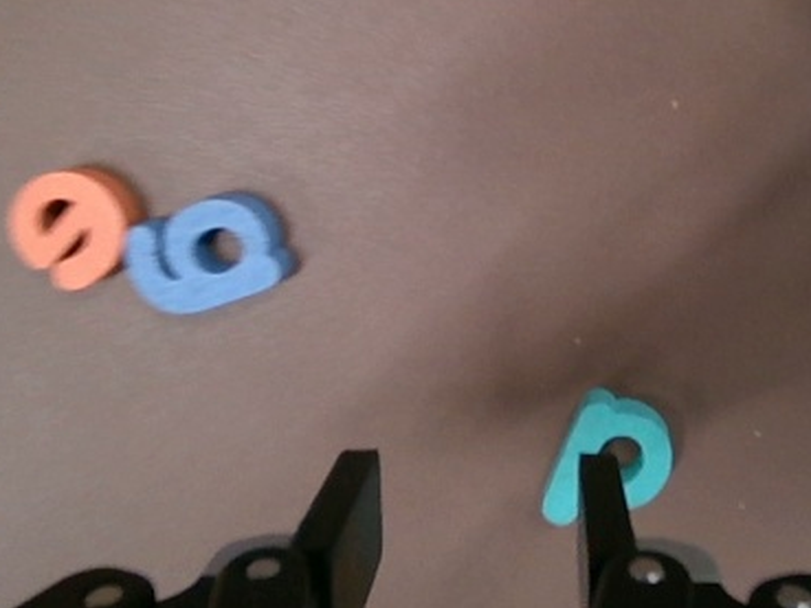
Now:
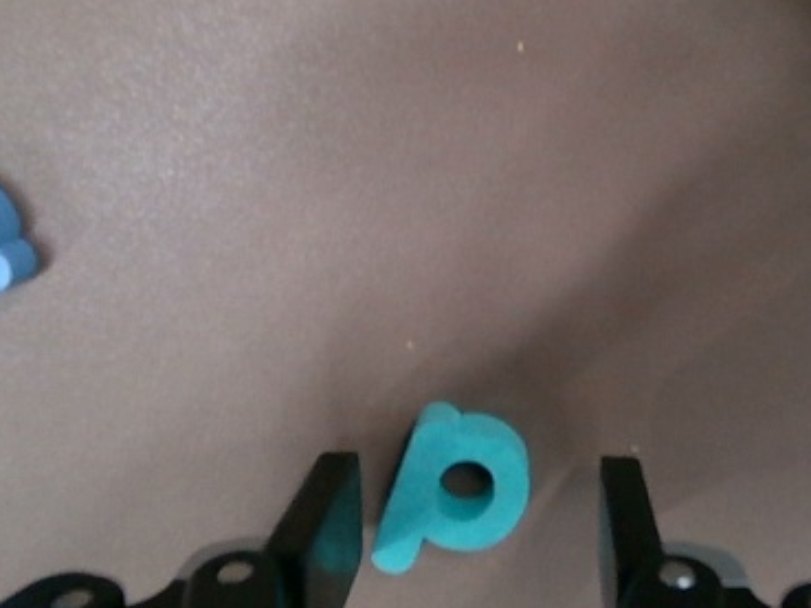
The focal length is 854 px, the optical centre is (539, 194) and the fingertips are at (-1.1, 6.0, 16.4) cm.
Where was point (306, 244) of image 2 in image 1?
[485, 253]
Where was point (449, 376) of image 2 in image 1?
[608, 367]
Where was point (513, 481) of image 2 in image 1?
[658, 454]
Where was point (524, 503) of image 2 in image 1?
[667, 472]
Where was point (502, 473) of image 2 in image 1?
[649, 447]
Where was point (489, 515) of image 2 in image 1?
[639, 480]
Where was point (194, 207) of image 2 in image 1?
[404, 221]
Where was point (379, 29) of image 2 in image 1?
[539, 71]
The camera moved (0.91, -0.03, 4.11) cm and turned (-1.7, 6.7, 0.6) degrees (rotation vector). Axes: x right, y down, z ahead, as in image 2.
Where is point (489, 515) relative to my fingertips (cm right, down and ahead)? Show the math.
Same point in image 1: (639, 480)
Lens distortion: small
Without the rotation = (639, 480) rotated by (1.7, -6.7, -0.6) degrees = (541, 450)
Shift in y = 450 - 515 = -65 px
Pixels from centre = 450 - 194 = 256 px
Depth = (focal length × move down - pixels from centre × move ahead) / shift = (854 × (-0.03) - 256 × 4.11) / (-65) = (-25.62 - 1052.16) / (-65) = -1077.78 / (-65) = 16.6 cm
Right of the camera = (x - centre x) × depth / focal length = (489 - 539) × 16.6 / 854 = -1.0 cm
Down from the camera = (y - centre y) × depth / focal length = (515 - 194) × 16.6 / 854 = 6.2 cm
Offset = (right, down, depth) - fingertips = (-1.0, 6.2, 16.6) - (-1.1, 6.0, 16.4) = (0.1, 0.2, 0.2) cm
Is that point where the fingertips would close? yes
